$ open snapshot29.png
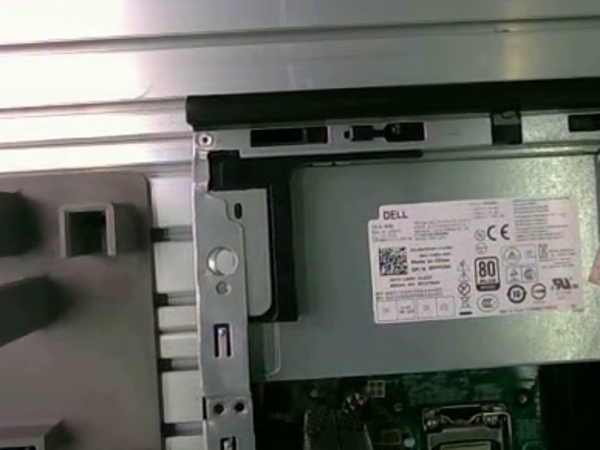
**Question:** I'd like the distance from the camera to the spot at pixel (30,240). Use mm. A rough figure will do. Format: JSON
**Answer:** {"answer_mm": 370}

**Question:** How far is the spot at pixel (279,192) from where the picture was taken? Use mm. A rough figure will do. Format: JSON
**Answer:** {"answer_mm": 210}

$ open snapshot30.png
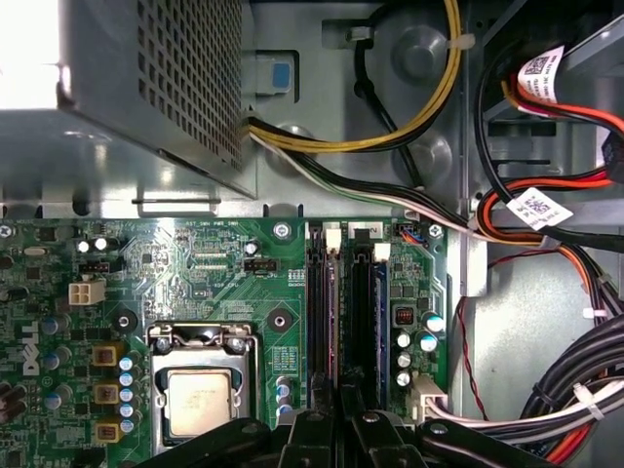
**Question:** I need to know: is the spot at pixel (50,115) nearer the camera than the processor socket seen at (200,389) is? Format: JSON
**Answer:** {"answer": true}

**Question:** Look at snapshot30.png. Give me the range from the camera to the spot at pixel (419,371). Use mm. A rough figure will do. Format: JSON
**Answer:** {"answer_mm": 180}

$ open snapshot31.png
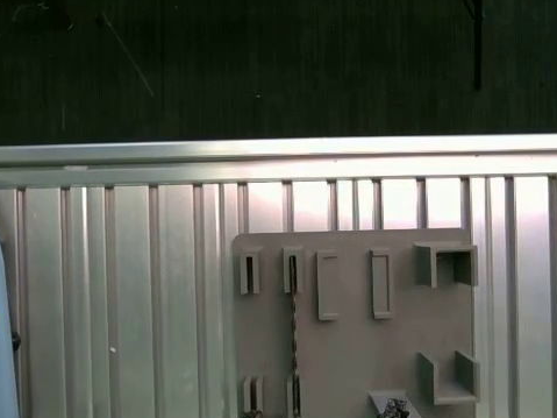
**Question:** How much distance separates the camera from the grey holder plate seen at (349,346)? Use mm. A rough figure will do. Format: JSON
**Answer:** {"answer_mm": 396}

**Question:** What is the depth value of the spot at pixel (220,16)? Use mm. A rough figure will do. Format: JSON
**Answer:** {"answer_mm": 1273}

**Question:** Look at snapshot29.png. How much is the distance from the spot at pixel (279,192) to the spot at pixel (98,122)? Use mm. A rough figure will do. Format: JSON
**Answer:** {"answer_mm": 209}

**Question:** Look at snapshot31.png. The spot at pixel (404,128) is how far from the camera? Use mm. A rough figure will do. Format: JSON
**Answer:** {"answer_mm": 1251}

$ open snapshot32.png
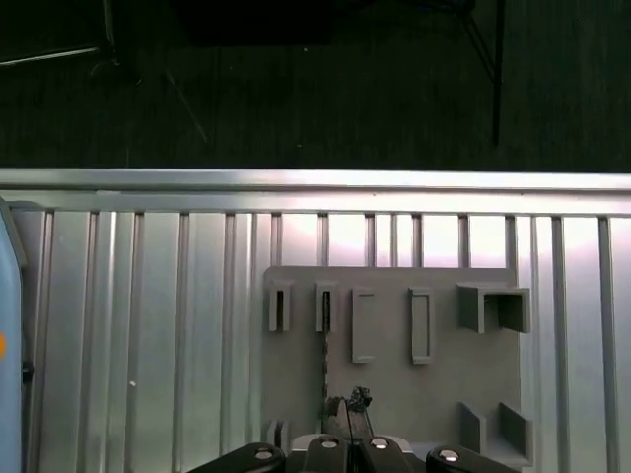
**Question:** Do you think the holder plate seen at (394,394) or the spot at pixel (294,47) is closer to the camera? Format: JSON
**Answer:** {"answer": "holder plate seen at (394,394)"}

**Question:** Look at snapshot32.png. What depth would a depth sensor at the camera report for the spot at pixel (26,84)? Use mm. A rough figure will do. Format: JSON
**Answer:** {"answer_mm": 1218}

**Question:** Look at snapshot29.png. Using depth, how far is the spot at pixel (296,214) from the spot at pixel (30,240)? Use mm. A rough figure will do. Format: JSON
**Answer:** {"answer_mm": 221}

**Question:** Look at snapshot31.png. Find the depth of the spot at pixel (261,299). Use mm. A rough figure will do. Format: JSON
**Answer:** {"answer_mm": 400}

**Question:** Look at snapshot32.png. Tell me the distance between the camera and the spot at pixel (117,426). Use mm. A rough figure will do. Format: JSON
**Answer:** {"answer_mm": 322}

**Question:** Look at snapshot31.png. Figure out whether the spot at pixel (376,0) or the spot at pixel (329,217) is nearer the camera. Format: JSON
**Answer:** {"answer": "spot at pixel (329,217)"}

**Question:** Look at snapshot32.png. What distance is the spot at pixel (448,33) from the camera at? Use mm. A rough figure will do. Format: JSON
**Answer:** {"answer_mm": 1210}

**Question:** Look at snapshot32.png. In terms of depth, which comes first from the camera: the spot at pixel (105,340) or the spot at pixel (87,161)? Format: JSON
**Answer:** {"answer": "spot at pixel (105,340)"}

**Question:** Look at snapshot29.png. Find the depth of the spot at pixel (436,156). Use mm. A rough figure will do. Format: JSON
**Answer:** {"answer_mm": 220}

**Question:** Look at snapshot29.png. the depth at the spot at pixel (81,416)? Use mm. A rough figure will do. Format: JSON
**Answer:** {"answer_mm": 372}

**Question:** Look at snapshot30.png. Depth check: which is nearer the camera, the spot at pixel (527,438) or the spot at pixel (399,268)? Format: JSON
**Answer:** {"answer": "spot at pixel (527,438)"}

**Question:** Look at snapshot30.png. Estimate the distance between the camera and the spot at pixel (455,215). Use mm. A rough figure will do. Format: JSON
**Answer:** {"answer_mm": 176}

